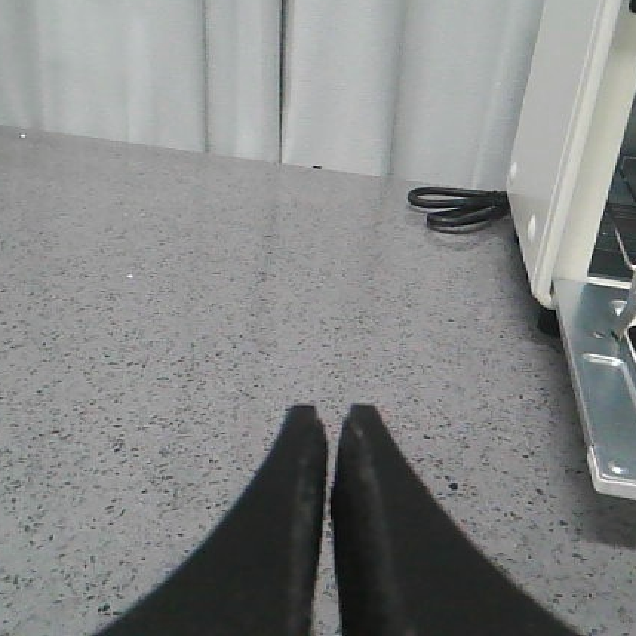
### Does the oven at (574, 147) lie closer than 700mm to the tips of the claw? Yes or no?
yes

